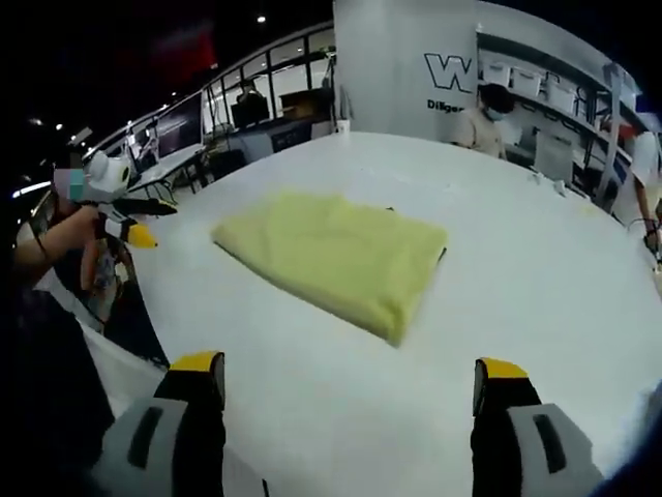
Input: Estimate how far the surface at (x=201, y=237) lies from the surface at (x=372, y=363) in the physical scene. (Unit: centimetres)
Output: 39.9
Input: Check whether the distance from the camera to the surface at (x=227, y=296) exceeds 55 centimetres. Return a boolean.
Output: False
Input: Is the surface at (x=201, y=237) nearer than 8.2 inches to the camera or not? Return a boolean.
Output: False
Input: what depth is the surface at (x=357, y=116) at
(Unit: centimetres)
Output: 227.6
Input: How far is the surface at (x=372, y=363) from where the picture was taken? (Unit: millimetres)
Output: 187
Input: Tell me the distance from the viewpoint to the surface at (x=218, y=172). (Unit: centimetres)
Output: 243.1
